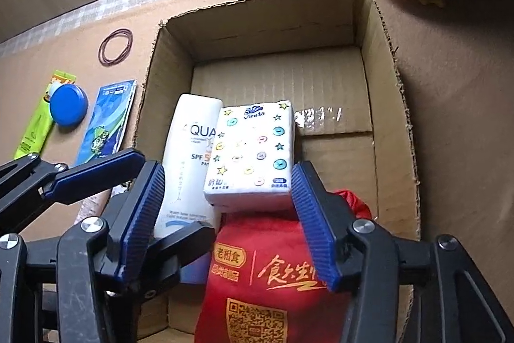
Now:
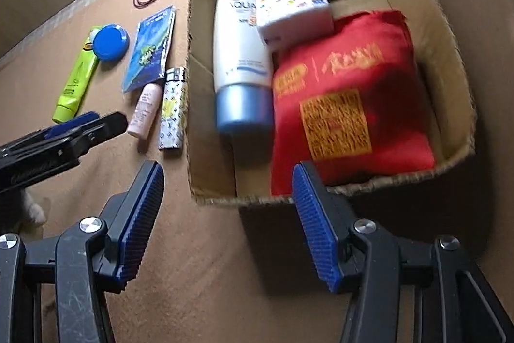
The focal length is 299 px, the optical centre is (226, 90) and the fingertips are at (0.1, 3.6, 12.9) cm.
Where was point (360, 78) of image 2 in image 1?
[293, 300]
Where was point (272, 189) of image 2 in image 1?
[196, 341]
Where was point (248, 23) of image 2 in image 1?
[201, 161]
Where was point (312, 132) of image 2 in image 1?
[233, 328]
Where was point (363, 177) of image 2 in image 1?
out of view
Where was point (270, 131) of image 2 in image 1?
[201, 291]
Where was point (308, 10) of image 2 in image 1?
[262, 192]
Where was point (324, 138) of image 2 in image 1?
[242, 337]
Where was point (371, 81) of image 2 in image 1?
[302, 306]
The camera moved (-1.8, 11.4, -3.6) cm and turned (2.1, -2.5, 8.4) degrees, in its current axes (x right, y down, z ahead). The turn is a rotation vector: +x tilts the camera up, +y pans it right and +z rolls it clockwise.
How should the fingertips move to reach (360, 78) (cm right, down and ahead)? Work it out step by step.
Match in image 1: (293, 300)
Lens distortion: too large to triangulate
Estimated depth ≈ 15.5 cm
Right of the camera ≈ 7.5 cm
Down from the camera ≈ -0.6 cm
From the fingertips = (right, down, depth) - fingertips = (7.5, -0.6, 15.5) - (0.1, 3.6, 12.9) = (7.4, -4.2, 2.6) cm
Would the fingertips close on that exact spot? no
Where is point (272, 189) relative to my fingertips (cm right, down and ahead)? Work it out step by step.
Match in image 1: (196, 341)
Lens distortion: too large to triangulate
Estimated depth ≈ 18.1 cm
Right of the camera ≈ 2.9 cm
Down from the camera ≈ 6.3 cm
From the fingertips = (right, down, depth) - fingertips = (2.9, 6.3, 18.1) - (0.1, 3.6, 12.9) = (2.8, 2.7, 5.2) cm
Would the fingertips close on that exact spot? no
